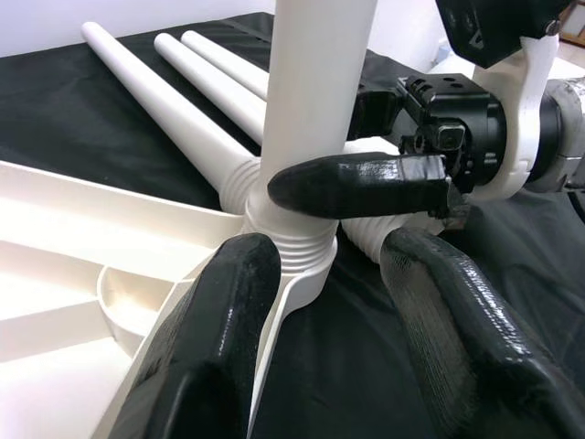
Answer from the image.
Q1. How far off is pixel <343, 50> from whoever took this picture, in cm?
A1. approx. 13.5 centimetres

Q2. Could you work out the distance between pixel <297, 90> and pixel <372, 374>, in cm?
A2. approx. 15.6 centimetres

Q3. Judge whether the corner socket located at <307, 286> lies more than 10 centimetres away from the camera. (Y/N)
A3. Y

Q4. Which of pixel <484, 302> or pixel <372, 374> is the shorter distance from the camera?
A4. pixel <484, 302>

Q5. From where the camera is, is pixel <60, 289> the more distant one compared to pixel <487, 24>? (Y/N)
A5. Y

